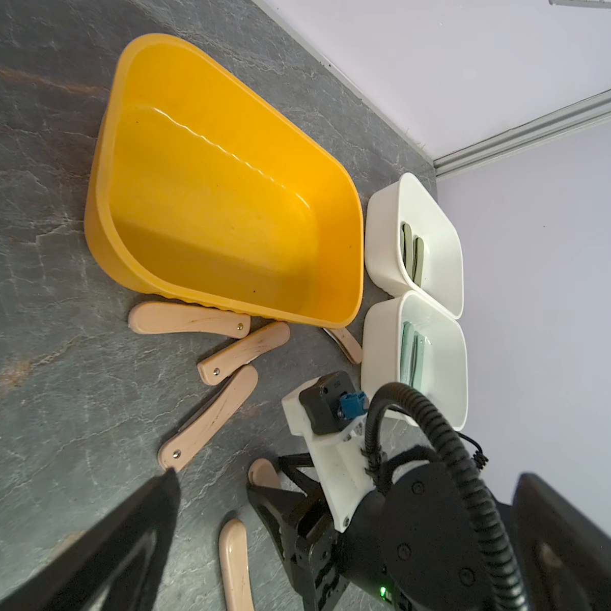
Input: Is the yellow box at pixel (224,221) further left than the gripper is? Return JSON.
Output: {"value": true}
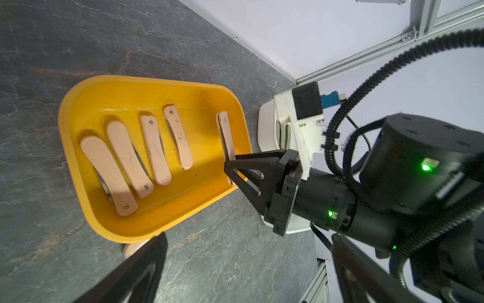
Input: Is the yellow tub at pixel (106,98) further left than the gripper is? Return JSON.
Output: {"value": true}
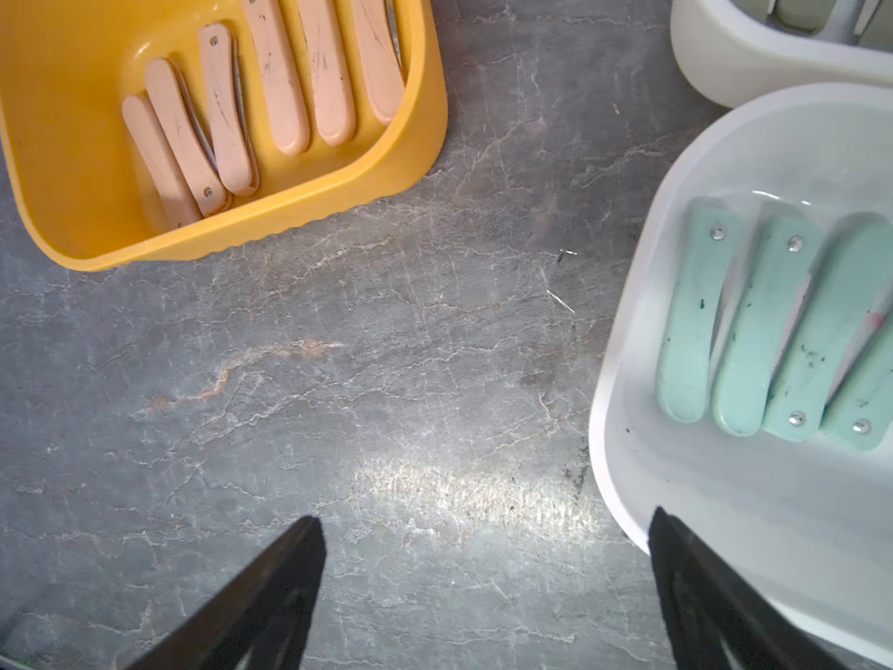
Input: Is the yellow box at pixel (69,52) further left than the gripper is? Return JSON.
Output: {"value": true}
